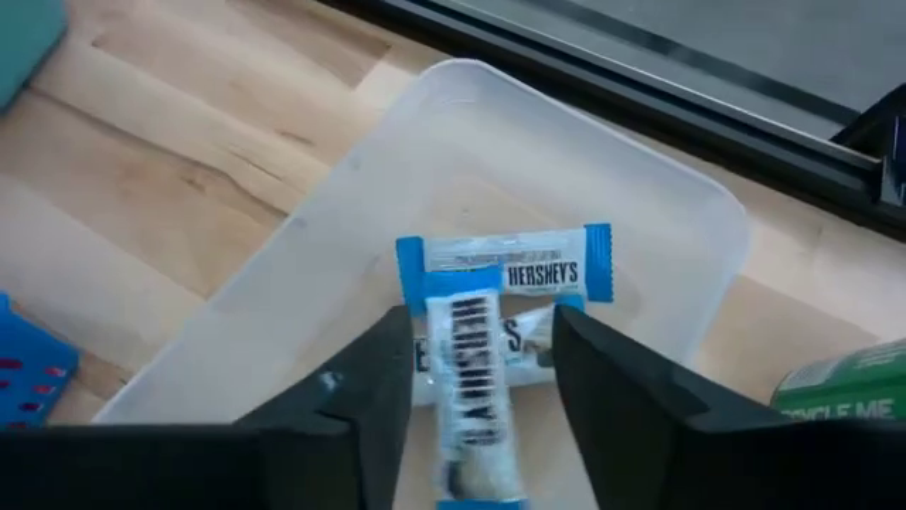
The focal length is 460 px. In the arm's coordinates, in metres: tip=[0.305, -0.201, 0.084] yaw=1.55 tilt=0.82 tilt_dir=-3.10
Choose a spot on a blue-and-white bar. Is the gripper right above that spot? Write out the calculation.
Blue-and-white bar: pixel (472, 383)
Spot straight below the gripper: (490, 380)
Gap right in the picture ≈ -0.007 m
Gap up in the picture ≈ -0.001 m
Picture right, in the arm's axes = (cos(yaw), sin(yaw)) = (cos(1.55), sin(1.55)) = (0.021, 1.000)
Picture up, in the arm's axes = (-sin(yaw), cos(yaw)) = (-1.000, 0.021)
Move = gap right × picture right + gap up × picture up = -0.007 × (0.021, 1.000) + (-0.001) × (-1.000, 0.021) = (0.001, -0.007) m
New position = tip + move = (0.305, -0.201) + (0.001, -0.007) = (0.306, -0.208) m
Length of the move = √(0.001² + (-0.007)²) = 0.007 m
Lined up (within 0.02 m)? 0.007 < 0.02, so yes
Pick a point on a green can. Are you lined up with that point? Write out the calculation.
Green can: pixel (850, 386)
Spot straight below the gripper: (490, 380)
Gap right in the picture ≈ 0.110 m
Gap up in the picture ≈ -0.007 m
Picture right, in the arm's axes = (cos(yaw), sin(yaw)) = (cos(1.55), sin(1.55)) = (0.021, 1.000)
Picture up, in the arm's axes = (-sin(yaw), cos(yaw)) = (-1.000, 0.021)
Move = gap right × picture right + gap up × picture up = 0.110 × (0.021, 1.000) + (-0.007) × (-1.000, 0.021) = (0.009, 0.110) m
New position = tip + move = (0.305, -0.201) + (0.009, 0.110) = (0.314, -0.091) m
Length of the move = √(0.009² + 0.110²) = 0.110 m
Lined up (within 0.02 m)? 0.110 ≥ 0.02, so no
